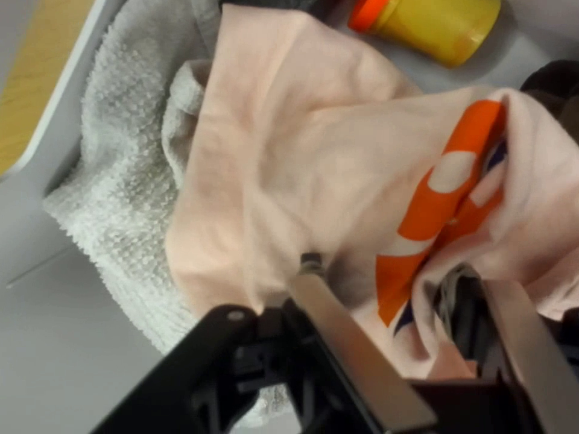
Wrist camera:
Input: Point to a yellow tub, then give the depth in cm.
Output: (435, 27), 20cm
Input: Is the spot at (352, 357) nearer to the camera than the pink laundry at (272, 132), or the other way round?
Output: It's the spot at (352, 357).
